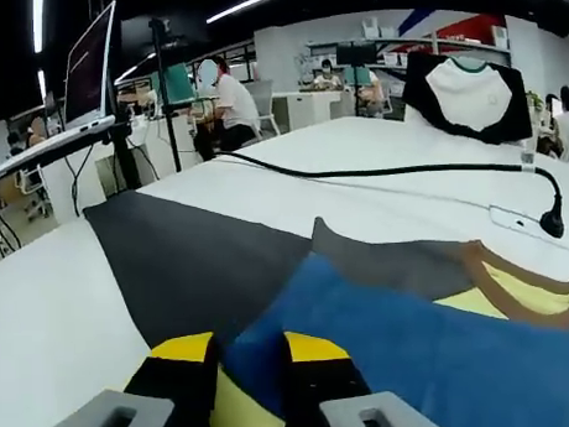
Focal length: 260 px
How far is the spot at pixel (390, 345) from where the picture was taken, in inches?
4.3
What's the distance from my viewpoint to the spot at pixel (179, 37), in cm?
136.4
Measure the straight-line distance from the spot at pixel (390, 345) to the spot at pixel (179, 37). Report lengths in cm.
191.8
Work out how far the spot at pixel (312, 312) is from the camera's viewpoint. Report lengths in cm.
12.6
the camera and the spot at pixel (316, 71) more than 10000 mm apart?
No
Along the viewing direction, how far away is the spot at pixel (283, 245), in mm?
203
